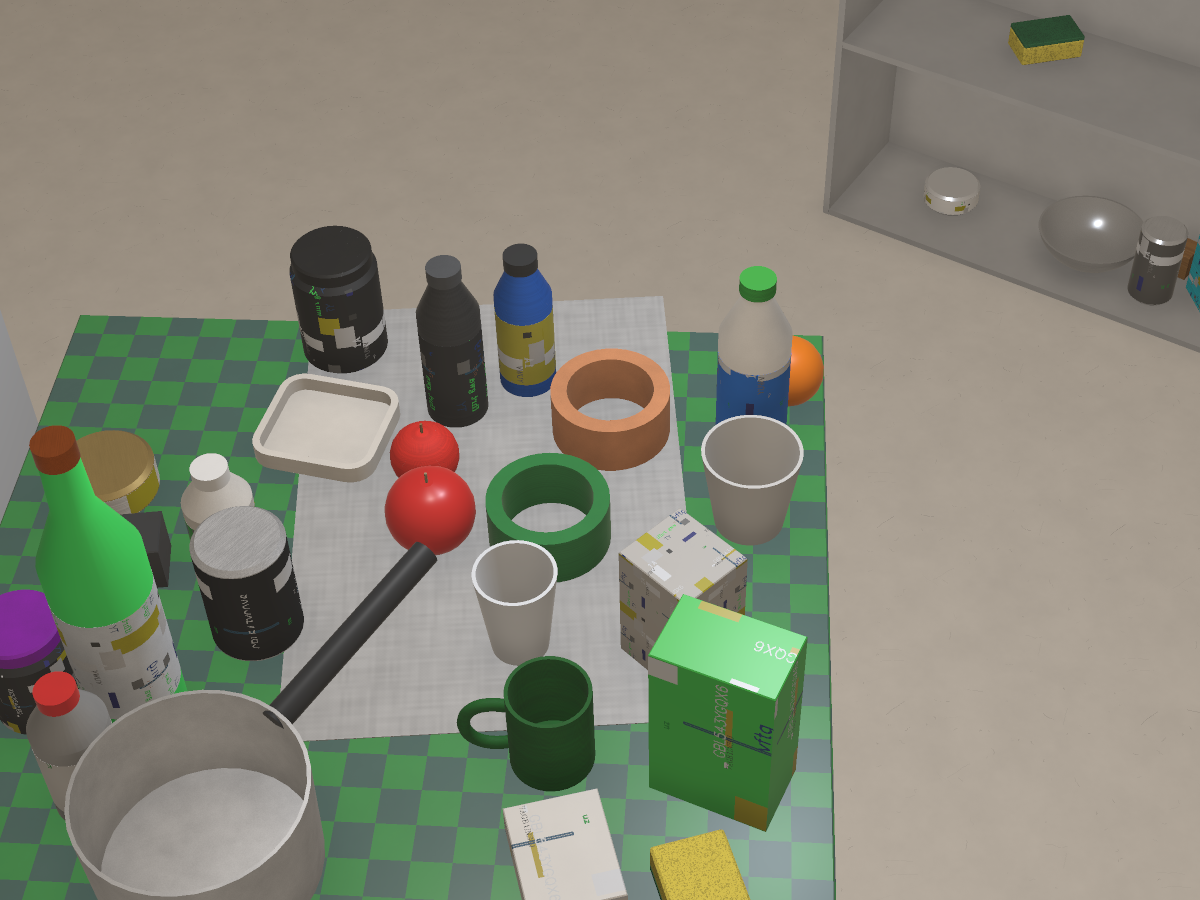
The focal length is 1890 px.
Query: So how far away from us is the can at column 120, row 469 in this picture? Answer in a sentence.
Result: The can at column 120, row 469 is at a depth of 161 cm.
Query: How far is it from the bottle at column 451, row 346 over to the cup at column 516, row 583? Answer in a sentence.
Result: Going straight from the bottle at column 451, row 346 to the cup at column 516, row 583 covers 23 cm.
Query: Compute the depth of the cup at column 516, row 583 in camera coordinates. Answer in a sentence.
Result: In this image, the depth of the cup at column 516, row 583 is roughly 150 cm.
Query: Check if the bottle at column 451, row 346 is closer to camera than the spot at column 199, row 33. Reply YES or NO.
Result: YES
